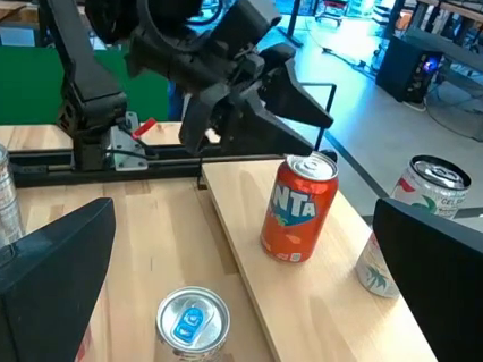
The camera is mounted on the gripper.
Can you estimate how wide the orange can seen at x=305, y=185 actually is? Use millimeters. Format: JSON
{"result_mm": 61}

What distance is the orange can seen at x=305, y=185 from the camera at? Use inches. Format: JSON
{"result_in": 14.7}

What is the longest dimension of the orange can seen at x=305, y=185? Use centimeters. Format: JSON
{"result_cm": 13.0}

